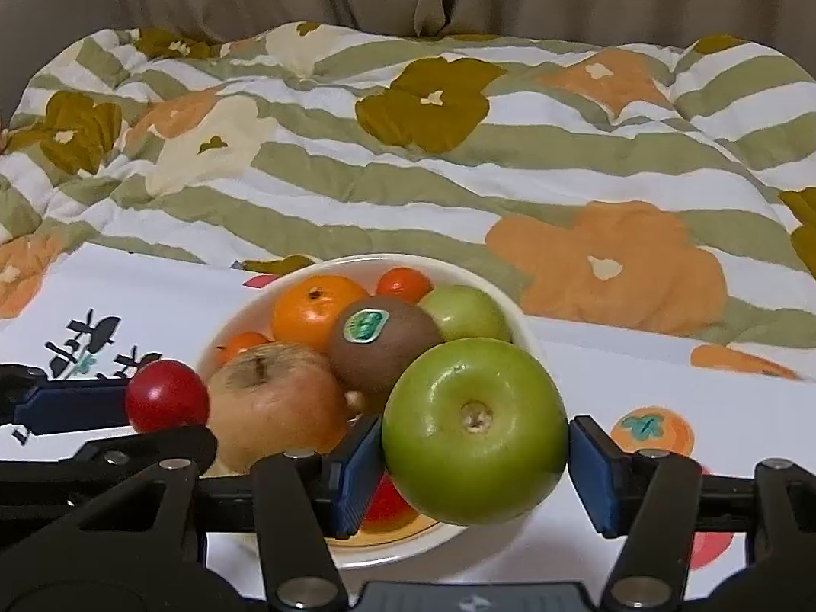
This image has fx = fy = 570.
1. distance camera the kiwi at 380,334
24.8 centimeters
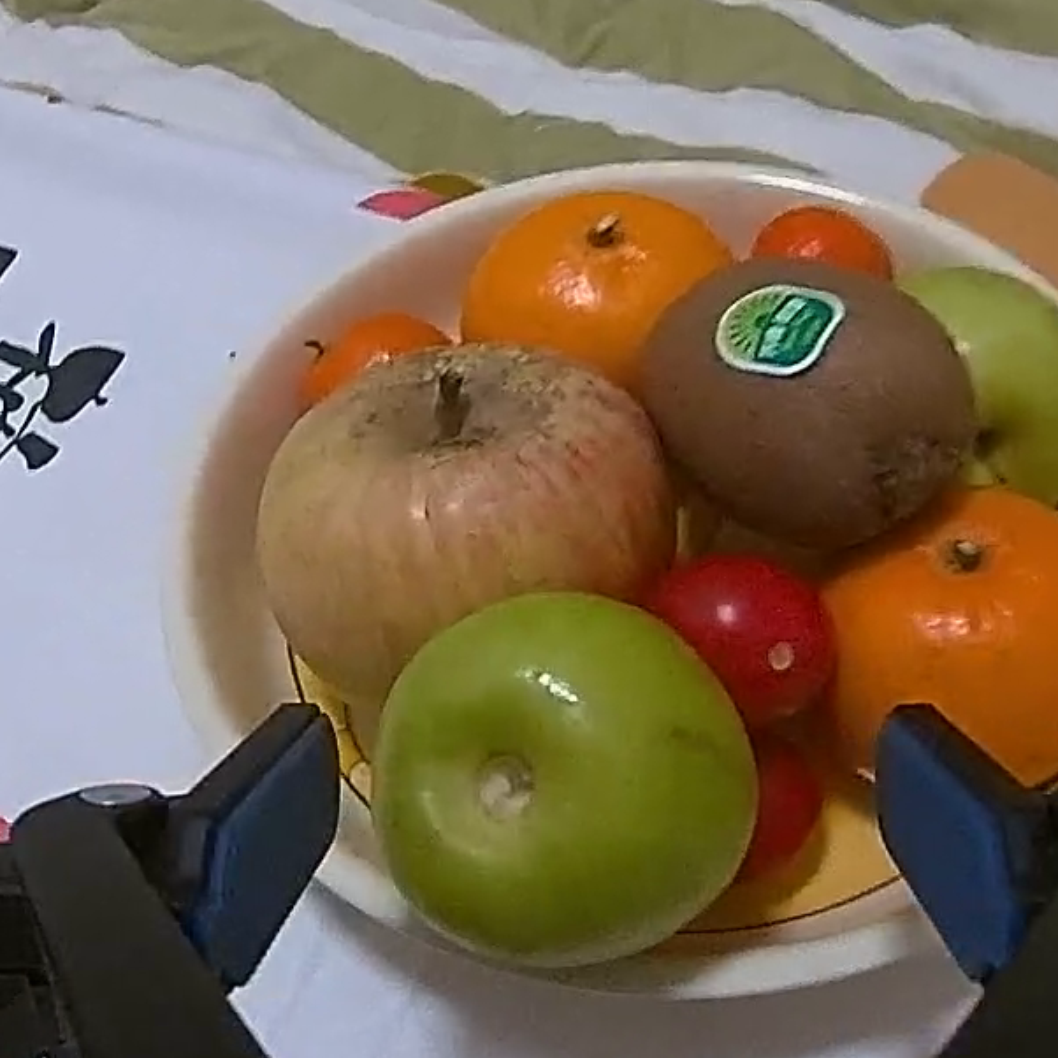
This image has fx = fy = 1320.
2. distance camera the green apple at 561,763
16.2 centimeters
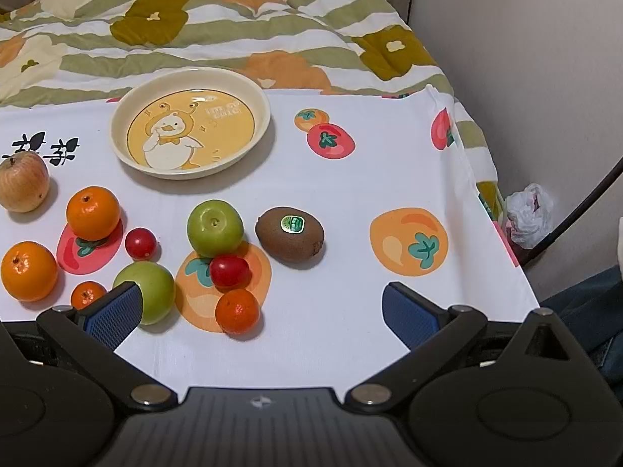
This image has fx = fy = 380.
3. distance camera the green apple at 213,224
33.2 centimeters
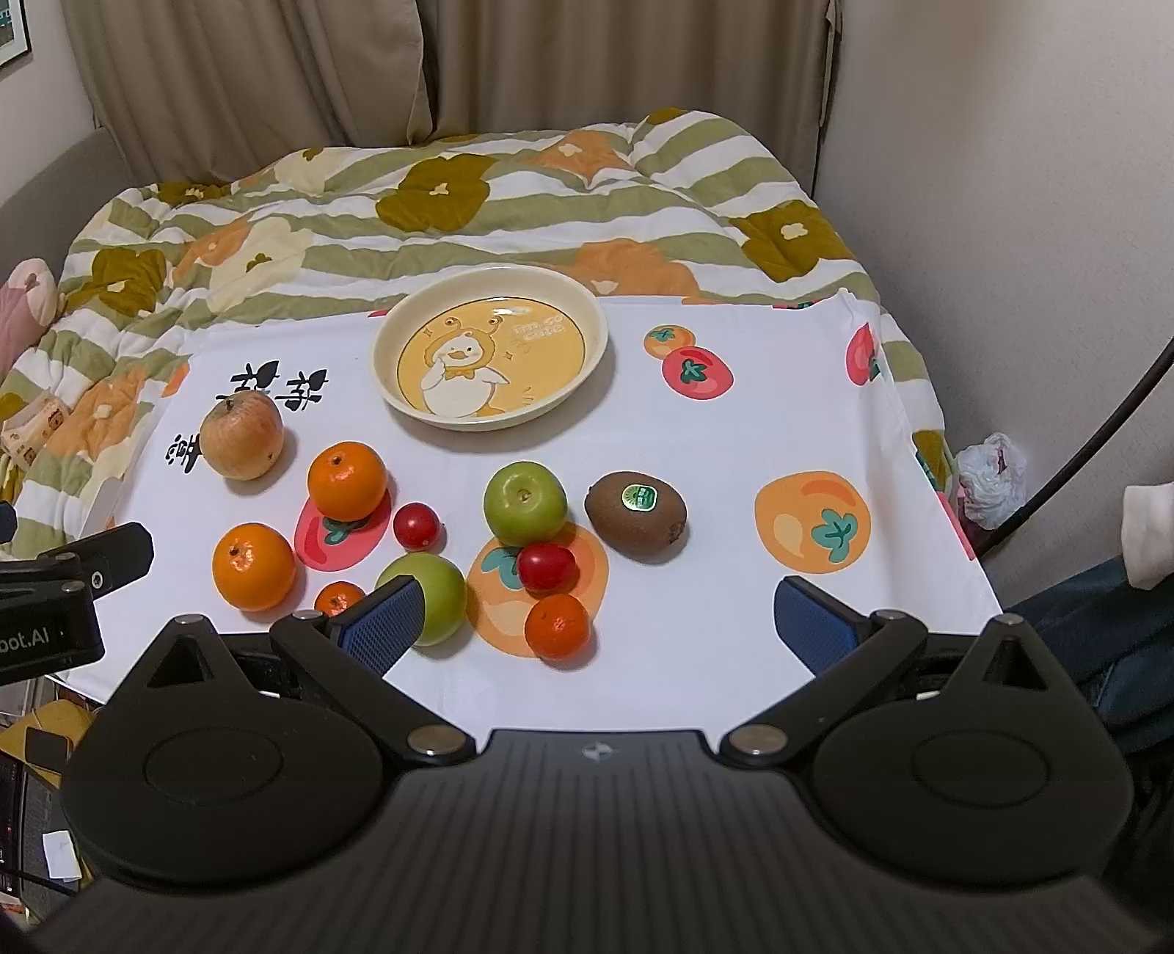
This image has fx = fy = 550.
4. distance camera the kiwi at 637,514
32.7 centimeters
